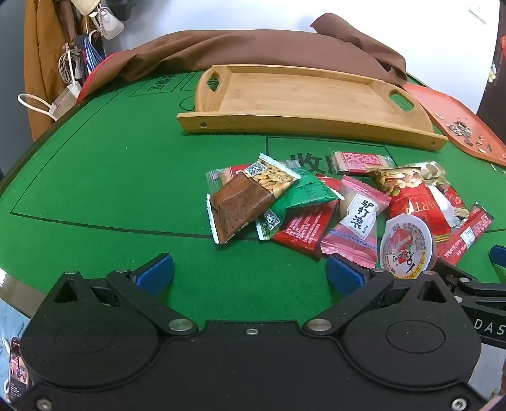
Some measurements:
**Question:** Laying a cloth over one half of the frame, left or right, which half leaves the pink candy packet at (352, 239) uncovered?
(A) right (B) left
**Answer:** (B)

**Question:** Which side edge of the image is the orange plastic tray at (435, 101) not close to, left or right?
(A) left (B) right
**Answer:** (A)

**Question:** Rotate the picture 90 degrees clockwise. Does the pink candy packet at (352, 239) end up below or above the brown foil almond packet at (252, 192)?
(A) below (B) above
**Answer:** (A)

